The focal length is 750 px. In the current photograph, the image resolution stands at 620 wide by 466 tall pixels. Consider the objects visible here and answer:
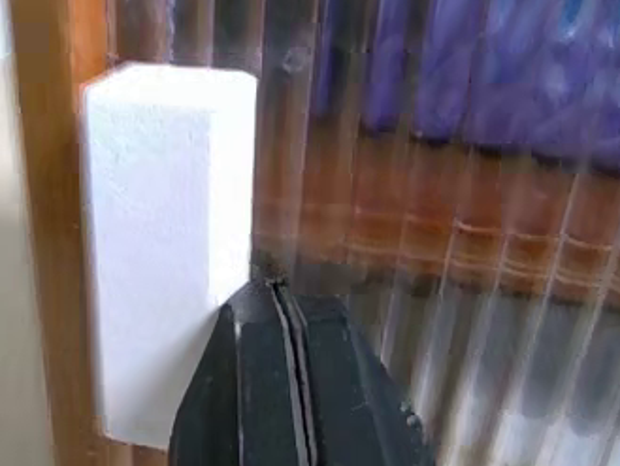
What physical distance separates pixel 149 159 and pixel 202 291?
0.75 inches

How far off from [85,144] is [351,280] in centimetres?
5.3

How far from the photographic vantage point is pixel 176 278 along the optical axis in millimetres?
100

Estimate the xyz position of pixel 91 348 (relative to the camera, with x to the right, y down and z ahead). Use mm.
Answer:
(-33, 17, 109)

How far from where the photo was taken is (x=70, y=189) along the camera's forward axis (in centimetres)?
11.1

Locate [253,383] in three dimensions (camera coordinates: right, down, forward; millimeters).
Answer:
(-6, 16, 80)

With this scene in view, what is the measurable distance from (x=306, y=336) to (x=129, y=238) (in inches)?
1.13

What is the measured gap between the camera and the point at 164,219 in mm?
98

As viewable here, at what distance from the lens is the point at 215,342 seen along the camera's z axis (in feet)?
0.30

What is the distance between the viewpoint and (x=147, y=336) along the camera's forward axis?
0.10 meters

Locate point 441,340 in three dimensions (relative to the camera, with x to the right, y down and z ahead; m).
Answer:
(0.023, 0.019, 0.132)

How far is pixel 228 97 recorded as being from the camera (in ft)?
0.32

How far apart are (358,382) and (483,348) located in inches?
2.31

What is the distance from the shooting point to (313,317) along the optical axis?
95 mm

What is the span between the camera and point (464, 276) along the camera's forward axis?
12.9 cm

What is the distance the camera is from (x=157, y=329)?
0.10 metres
